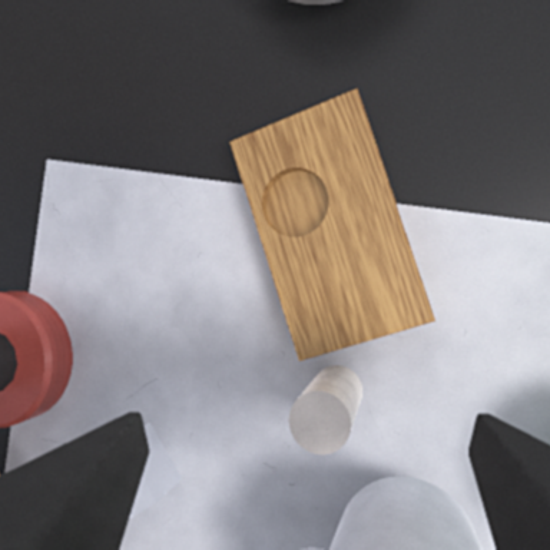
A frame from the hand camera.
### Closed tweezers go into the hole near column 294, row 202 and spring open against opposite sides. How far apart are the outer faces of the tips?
approximately 3.8 cm

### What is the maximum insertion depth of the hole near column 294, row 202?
approximately 0.8 cm

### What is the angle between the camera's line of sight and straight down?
approximately 17 deg

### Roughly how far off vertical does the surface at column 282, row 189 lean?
approximately 89 deg

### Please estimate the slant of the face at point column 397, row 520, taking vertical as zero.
approximately 3 deg

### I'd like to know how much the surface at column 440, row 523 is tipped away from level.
approximately 86 deg

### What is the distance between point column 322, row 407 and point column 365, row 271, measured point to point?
approximately 7.2 cm

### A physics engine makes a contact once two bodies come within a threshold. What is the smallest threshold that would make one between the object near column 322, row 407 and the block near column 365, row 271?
approximately 1.1 cm

